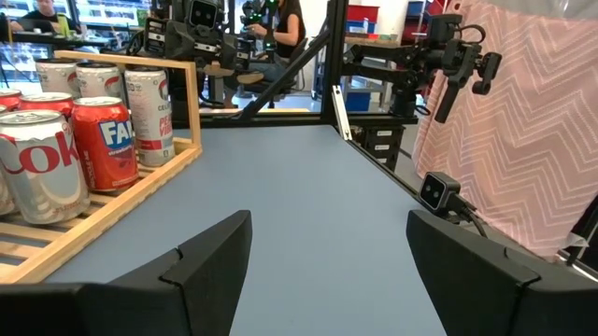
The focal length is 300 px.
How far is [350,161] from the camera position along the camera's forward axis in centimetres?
58.3

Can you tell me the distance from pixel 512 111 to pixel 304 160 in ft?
6.644

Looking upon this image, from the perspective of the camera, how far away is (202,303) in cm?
6.6

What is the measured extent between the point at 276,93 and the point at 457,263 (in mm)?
711

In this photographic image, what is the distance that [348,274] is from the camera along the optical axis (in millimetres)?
315

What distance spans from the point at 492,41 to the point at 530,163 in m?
0.887

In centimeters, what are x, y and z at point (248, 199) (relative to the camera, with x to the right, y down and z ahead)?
(-7.7, 4.0, 43.2)

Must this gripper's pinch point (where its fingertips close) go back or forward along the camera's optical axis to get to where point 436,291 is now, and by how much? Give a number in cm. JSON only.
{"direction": "back", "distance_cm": 2.2}

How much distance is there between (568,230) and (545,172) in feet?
1.162

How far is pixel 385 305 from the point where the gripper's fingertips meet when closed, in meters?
0.214

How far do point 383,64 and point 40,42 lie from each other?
12.883ft

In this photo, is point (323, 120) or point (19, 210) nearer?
point (19, 210)

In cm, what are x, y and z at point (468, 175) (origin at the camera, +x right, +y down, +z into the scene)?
(129.3, 3.1, 233.3)

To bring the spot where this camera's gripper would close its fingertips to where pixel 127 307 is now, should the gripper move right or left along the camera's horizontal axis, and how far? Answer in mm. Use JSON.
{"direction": "left", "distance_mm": 35}

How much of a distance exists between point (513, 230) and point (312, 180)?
2118mm

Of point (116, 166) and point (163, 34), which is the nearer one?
point (116, 166)

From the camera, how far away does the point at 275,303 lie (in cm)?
27.5

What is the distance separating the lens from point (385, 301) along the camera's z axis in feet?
0.937

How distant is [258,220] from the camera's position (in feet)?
1.277

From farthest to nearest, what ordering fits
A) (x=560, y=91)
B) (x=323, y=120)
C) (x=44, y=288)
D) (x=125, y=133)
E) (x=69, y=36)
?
(x=69, y=36), (x=560, y=91), (x=323, y=120), (x=125, y=133), (x=44, y=288)

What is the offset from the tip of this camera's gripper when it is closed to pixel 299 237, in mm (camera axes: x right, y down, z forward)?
(-13, 61, 254)

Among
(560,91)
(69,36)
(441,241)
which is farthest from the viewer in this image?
(69,36)

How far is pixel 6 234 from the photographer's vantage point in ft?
1.059

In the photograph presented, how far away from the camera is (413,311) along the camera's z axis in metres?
0.278

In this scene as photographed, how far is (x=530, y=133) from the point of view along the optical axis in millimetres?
1903

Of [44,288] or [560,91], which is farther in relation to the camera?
[560,91]

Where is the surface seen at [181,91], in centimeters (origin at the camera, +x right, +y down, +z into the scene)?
(-26.4, -17.4, 66.2)
